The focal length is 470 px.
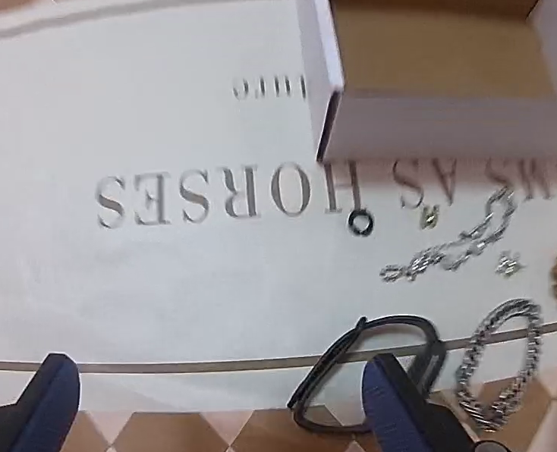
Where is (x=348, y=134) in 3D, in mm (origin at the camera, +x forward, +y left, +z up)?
(216, -34, 43)

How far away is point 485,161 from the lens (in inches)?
9.88

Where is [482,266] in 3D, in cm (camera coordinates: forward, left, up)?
(23.5, -11.1, -2.1)

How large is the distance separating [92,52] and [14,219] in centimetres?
11.6

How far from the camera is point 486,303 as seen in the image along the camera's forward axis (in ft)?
0.753

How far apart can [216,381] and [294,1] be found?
0.233 meters

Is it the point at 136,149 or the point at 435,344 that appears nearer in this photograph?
the point at 435,344

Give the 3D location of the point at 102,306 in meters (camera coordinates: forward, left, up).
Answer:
(0.222, 0.089, -0.041)

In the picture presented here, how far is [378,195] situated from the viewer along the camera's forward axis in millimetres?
243

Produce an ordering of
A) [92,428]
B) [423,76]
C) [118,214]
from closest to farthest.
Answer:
[92,428]
[118,214]
[423,76]

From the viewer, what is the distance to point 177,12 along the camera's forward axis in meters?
0.273

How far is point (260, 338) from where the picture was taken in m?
0.221

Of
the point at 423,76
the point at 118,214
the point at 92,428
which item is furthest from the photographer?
the point at 423,76

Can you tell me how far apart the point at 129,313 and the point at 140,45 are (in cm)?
16.4

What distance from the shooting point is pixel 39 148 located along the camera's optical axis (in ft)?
0.803

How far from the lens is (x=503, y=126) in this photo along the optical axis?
0.684 ft

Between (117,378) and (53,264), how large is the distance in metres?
0.070

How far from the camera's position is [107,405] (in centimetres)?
20.8

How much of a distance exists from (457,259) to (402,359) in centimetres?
6.0

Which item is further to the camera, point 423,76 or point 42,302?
point 423,76

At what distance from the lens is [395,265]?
0.233m

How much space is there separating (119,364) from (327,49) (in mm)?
176

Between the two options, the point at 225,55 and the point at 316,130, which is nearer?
the point at 316,130
